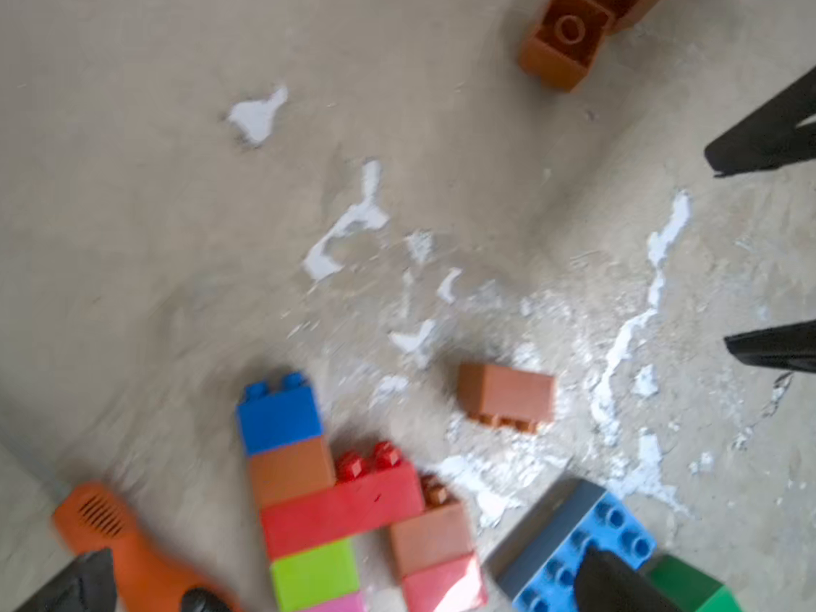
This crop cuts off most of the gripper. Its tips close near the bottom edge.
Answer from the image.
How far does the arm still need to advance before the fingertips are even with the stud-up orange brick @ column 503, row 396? 10.1cm
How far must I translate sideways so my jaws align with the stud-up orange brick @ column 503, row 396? 6.3cm right
